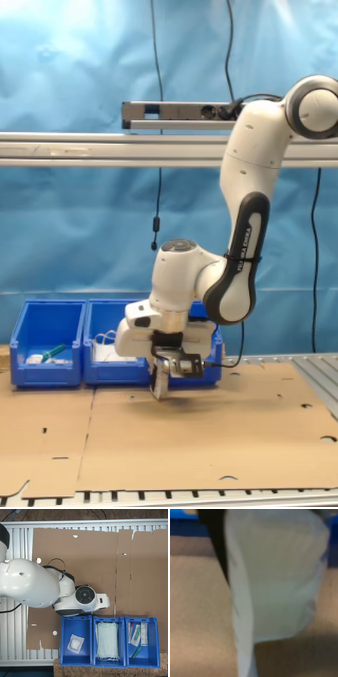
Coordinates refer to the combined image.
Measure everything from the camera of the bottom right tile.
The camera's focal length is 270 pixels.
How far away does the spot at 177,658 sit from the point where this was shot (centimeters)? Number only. 10.8
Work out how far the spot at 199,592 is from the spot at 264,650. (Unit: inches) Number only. 1.9
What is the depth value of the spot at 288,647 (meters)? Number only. 0.106
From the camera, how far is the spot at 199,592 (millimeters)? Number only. 135
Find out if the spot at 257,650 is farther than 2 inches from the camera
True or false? true
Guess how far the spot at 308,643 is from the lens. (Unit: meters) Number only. 0.108
